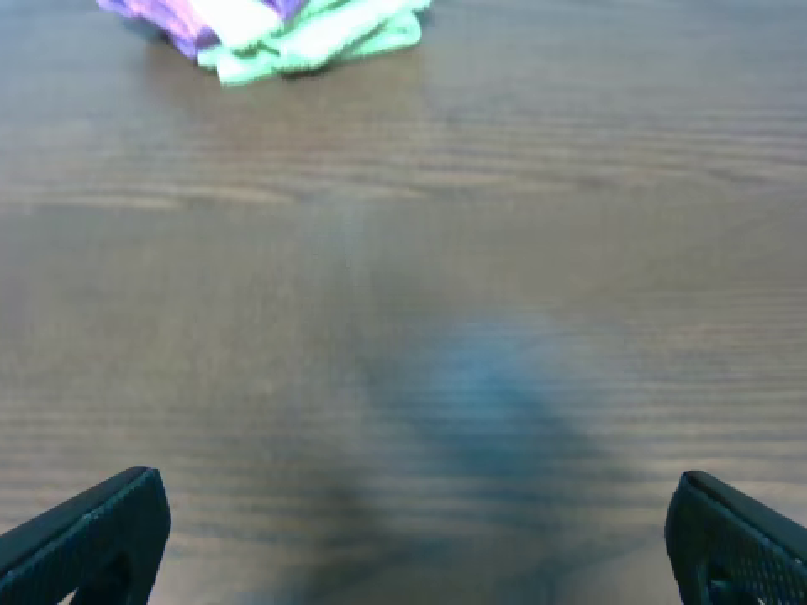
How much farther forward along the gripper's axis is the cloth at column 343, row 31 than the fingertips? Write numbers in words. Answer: Thirteen inches.
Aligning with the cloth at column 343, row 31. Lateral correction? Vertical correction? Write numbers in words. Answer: Left two inches and up three inches.
